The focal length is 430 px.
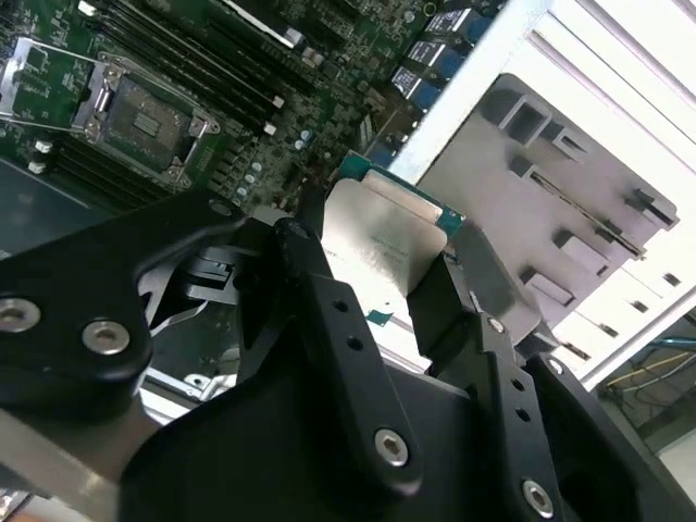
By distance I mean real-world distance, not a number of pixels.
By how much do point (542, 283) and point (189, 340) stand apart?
32.5cm

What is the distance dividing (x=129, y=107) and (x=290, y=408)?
1.149 feet

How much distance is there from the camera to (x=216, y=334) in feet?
1.081

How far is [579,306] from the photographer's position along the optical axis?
0.442 meters

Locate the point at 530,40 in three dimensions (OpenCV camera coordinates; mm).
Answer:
(146, -173, 338)

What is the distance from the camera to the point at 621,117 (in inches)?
14.36

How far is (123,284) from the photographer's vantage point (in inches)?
2.79

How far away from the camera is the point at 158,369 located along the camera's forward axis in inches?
10.96

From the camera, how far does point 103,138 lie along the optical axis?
1.164 feet

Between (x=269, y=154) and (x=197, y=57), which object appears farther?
(x=269, y=154)

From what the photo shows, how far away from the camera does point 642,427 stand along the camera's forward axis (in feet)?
5.301

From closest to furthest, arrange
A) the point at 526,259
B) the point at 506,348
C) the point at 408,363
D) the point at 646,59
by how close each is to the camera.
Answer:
1. the point at 506,348
2. the point at 646,59
3. the point at 526,259
4. the point at 408,363

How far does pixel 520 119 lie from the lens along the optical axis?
34.3 cm

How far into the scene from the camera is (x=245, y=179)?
1.225 feet

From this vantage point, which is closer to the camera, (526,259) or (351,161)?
(351,161)

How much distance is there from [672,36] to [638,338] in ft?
0.996

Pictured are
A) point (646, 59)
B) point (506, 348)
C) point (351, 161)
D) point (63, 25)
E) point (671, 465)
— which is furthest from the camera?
point (671, 465)

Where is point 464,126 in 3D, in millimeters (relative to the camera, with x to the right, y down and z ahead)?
(101, -112, 365)

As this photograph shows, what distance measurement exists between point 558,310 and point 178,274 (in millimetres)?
436

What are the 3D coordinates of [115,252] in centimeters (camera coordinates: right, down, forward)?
(-4.1, -0.1, 7.6)

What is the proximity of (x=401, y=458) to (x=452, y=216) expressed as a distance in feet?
0.308

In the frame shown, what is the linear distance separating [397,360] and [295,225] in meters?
0.399

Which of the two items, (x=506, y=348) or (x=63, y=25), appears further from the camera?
(x=63, y=25)
